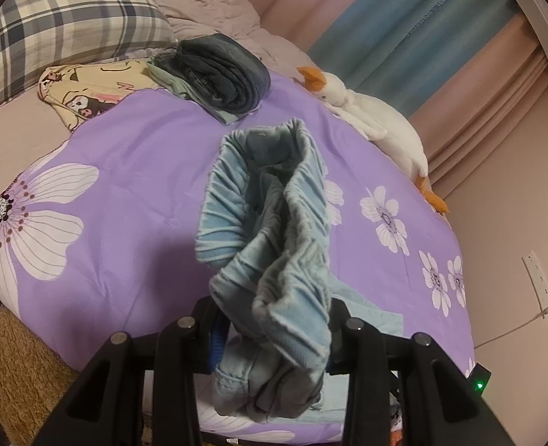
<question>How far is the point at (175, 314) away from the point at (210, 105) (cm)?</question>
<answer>38.1 centimetres</answer>
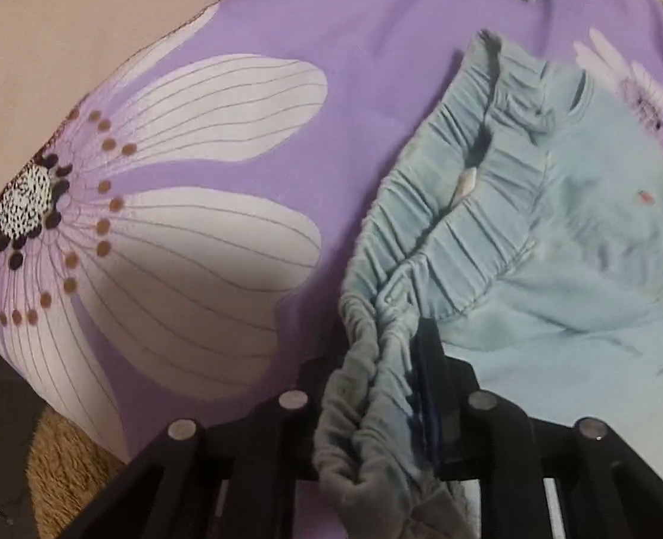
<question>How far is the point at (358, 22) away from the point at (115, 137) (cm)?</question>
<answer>13.5 centimetres</answer>
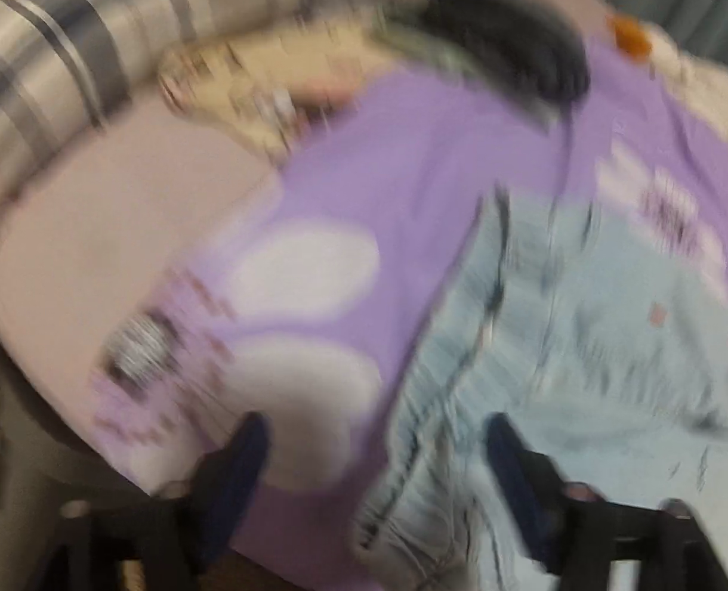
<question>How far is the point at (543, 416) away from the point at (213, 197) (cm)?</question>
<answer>23.9 centimetres</answer>
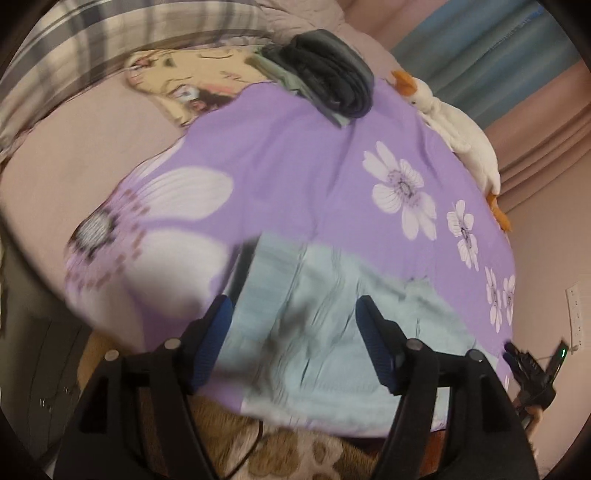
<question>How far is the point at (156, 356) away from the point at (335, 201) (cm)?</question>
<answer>26.7 centimetres</answer>
